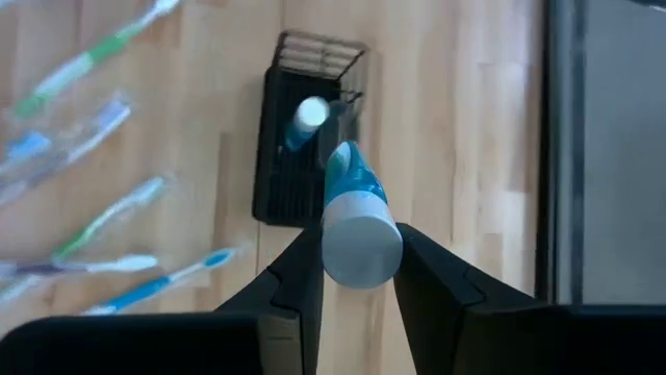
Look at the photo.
(1) From where the camera stands, is the white cap at (361,239) or the green-bristled toothbrush at (151,189) closer?
Solution: the white cap
(2) How wide do my fingers need to spread to hold the white cap at (361,239)? (in inches)
Solution: 0.9 in
